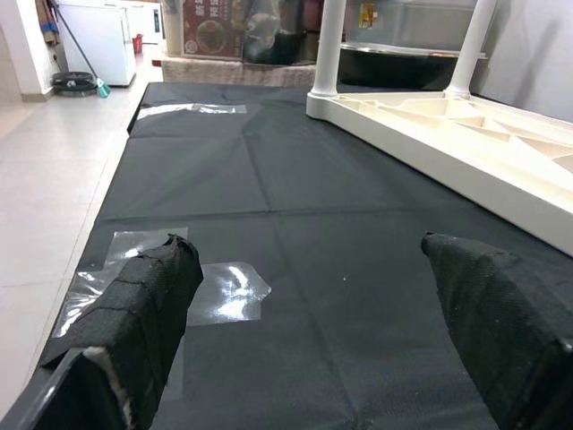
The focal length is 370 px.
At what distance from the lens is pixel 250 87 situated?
794mm

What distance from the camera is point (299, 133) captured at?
541 mm

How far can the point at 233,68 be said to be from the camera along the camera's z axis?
1148 millimetres

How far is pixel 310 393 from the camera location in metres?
0.185

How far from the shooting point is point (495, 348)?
0.074 meters

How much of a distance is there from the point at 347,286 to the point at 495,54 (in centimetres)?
97.7

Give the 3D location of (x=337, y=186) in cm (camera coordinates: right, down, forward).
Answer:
(4.9, -3.3, 39.7)

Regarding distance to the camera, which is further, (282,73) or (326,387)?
(282,73)

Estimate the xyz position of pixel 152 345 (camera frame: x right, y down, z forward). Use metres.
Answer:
(-0.028, 0.026, 0.074)

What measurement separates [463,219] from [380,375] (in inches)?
8.45

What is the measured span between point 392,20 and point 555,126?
473mm

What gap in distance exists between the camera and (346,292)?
0.830ft

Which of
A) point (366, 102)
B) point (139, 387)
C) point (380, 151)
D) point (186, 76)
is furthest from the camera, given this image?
point (186, 76)

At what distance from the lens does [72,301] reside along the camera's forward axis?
0.736 ft

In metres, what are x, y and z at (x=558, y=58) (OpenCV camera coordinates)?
(0.582, -0.349, 0.803)

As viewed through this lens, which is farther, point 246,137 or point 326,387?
point 246,137

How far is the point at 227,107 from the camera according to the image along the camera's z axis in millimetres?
638

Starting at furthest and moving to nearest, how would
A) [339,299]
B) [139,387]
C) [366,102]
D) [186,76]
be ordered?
[186,76], [366,102], [339,299], [139,387]

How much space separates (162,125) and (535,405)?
0.544 metres

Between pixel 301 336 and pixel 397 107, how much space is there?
53.9 cm

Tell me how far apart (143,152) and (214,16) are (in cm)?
84.9

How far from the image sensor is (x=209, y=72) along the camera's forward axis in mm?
1132
